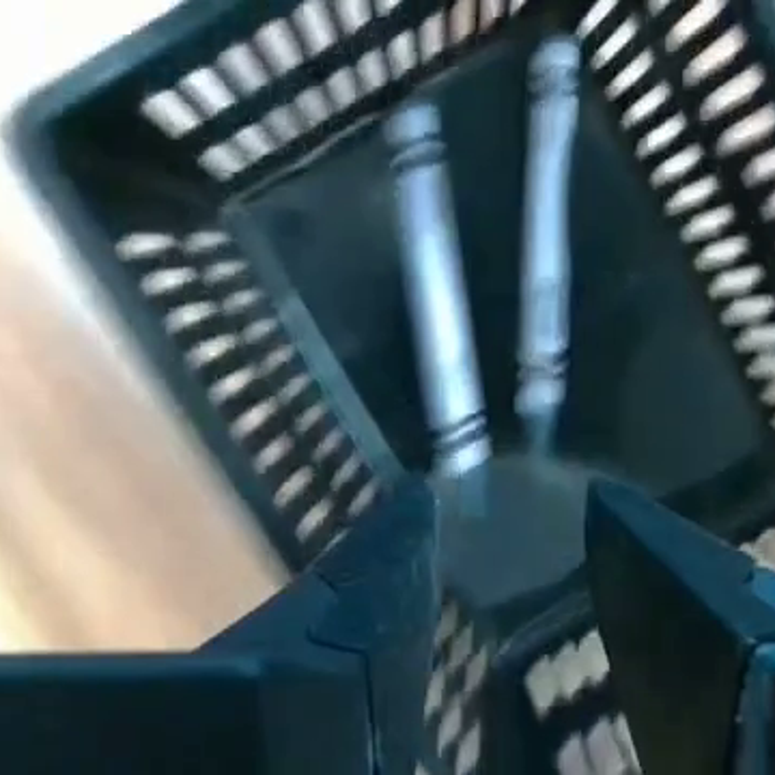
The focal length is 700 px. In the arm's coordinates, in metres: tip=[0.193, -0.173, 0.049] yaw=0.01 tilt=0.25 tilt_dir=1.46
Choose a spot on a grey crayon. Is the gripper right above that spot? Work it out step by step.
Grey crayon: pixel (448, 364)
Going straight down, the gripper lands at: (492, 442)
Error right in the image ≈ -0.011 m
Error up in the image ≈ 0.018 m
Image right, in the arm's axes = (cos(yaw), sin(yaw)) = (cos(0.01), sin(0.01)) = (1.000, 0.010)
Image up, in the arm's axes = (-sin(yaw), cos(yaw)) = (-0.010, 1.000)
Move = error right × image right + error up × image up = -0.011 × (1.000, 0.010) + 0.018 × (-0.010, 1.000) = (-0.011, 0.018) m
New position = tip + move = (0.193, -0.173) + (-0.011, 0.018) = (0.182, -0.155) m
Length of the move = √((-0.011)² + 0.018²) = 0.021 m
Lined up (within 0.02 m)? 0.021 ≥ 0.02, so no
